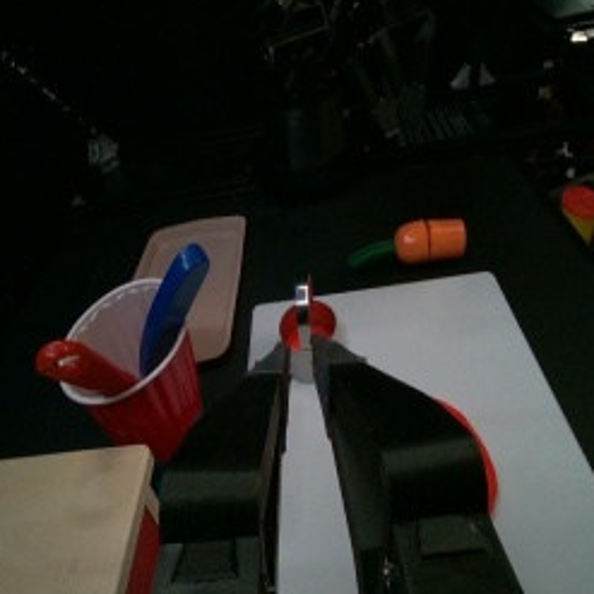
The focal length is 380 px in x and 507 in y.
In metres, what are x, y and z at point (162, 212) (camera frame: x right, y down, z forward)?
(-0.202, -0.095, 0.562)

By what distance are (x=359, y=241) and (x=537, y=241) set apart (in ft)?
0.621

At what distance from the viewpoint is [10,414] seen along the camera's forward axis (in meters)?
0.373

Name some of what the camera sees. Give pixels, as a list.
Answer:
- red ring [309,323]

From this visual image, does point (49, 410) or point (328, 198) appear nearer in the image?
point (49, 410)

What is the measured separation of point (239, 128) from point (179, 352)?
0.474 metres

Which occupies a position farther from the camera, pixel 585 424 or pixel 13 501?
pixel 585 424

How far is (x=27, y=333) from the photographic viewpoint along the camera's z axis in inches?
17.56

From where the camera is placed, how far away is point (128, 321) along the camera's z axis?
0.973ft

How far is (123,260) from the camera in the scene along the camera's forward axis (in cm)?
50.3

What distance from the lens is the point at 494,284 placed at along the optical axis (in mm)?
368

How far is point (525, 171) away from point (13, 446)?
2.026 ft

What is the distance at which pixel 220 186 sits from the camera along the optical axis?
1.886ft

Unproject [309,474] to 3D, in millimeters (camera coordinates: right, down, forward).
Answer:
(9, 100, 283)

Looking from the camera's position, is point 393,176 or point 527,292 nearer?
point 527,292

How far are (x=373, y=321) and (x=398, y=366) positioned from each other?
4.7 cm

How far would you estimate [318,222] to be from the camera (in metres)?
0.484

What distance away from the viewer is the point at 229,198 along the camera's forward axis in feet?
1.817
